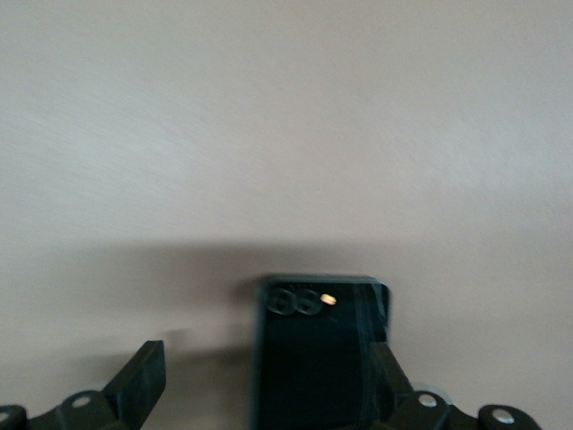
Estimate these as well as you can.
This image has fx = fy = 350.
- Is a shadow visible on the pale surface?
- Yes, a soft shadow.
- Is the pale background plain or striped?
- Plain
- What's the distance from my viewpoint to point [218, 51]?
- Approx. 6.8 inches
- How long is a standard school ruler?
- About 30 centimetres (12 inches).
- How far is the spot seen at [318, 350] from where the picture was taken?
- Approx. 6.5 inches
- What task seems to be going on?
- The gripper seems to be grasping or releasing a dark, phone-like object.
